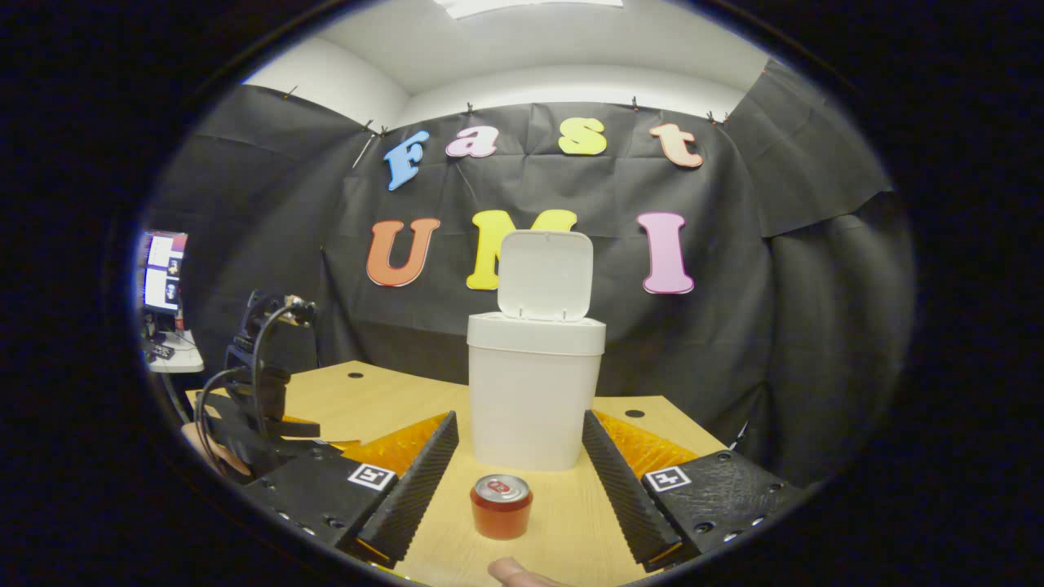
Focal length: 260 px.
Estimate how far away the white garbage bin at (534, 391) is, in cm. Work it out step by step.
Physical span ≈ 18.9 cm
Edge pixels: (469, 350), (603, 350)
Apparent span = 603 − 469 = 134 px
Depth = focal length × physical span ÷ apparent span = 260 × 18.9 ÷ 134 = 36.7 cm
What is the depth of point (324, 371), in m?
0.69
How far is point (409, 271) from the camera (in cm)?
87.0
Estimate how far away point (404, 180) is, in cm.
91.9
